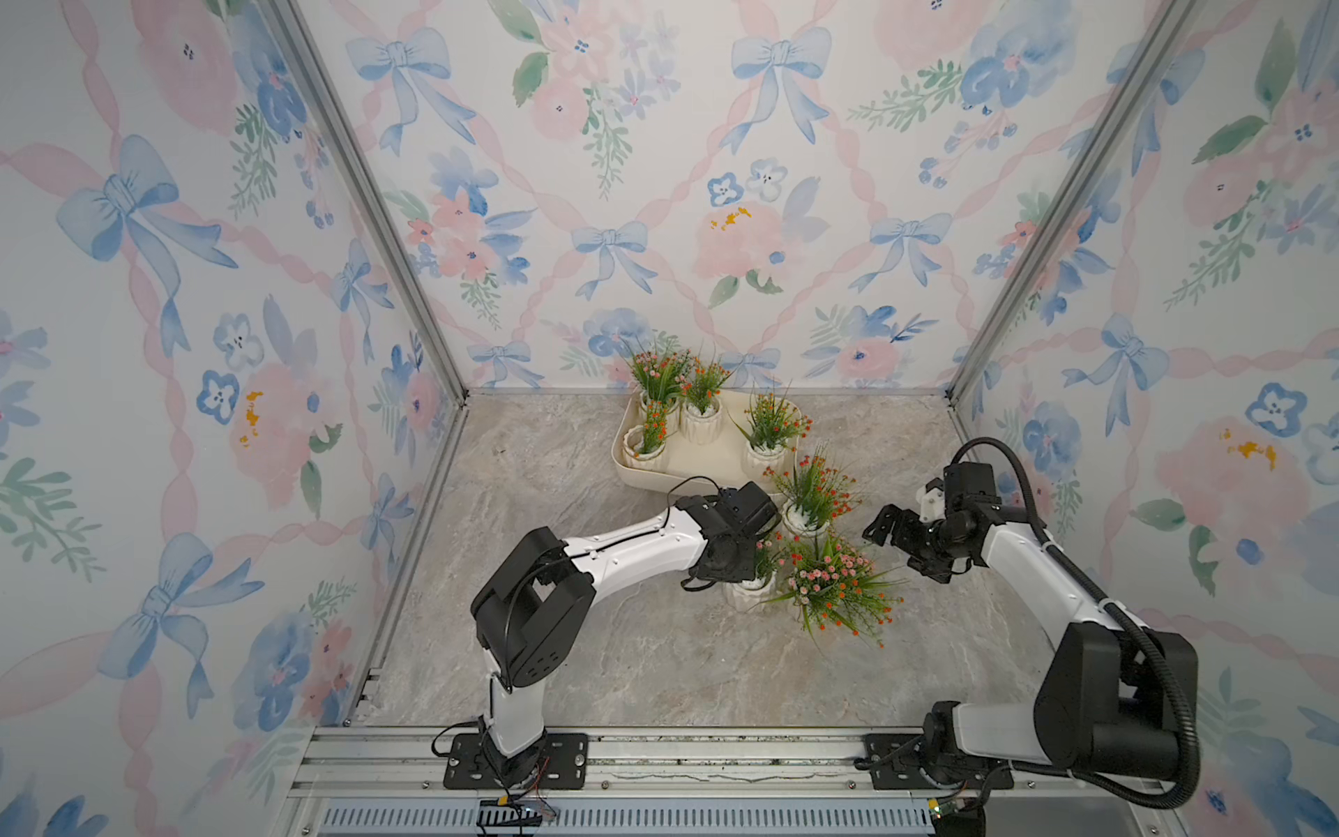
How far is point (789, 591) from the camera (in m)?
0.785
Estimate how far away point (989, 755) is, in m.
0.601
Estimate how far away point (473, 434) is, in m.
1.156
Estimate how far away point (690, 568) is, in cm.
62.2
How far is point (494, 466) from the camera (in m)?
1.102
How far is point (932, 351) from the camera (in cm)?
119.8
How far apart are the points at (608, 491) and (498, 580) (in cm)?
55.4
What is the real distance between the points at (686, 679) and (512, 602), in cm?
43.8
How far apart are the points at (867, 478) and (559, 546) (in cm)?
76.9
